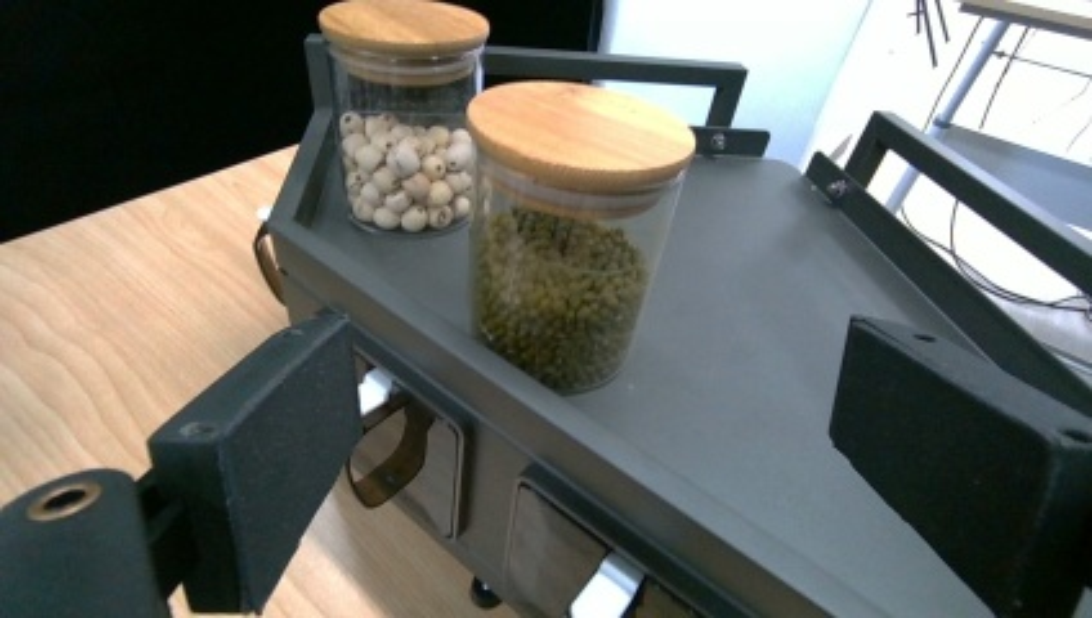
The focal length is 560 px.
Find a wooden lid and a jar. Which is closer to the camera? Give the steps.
Wooden lid: at (410, 29), depth ≈ 21.3 cm
Jar: at (585, 153), depth ≈ 14.4 cm
Compare the depths: 14.4 < 21.3
Answer: jar
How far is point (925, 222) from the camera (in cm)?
179.4
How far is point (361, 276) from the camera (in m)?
0.200
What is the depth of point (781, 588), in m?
0.133
